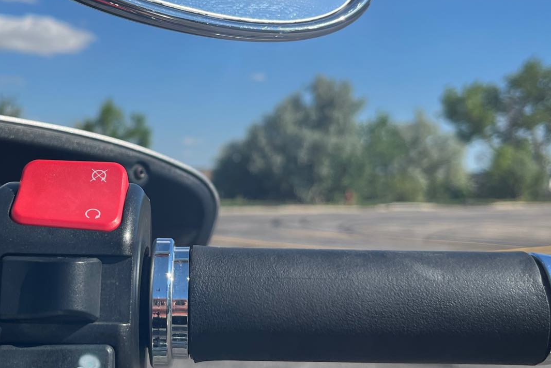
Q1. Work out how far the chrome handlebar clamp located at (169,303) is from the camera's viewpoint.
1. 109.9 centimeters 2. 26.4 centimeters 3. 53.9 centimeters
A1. 2

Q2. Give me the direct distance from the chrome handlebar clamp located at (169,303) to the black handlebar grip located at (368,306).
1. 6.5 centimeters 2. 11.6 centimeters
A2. 1

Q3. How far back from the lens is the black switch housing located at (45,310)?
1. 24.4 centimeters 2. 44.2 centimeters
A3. 1

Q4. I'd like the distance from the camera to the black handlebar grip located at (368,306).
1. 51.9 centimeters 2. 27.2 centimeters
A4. 2

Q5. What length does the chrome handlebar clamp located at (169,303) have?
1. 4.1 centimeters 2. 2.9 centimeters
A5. 1

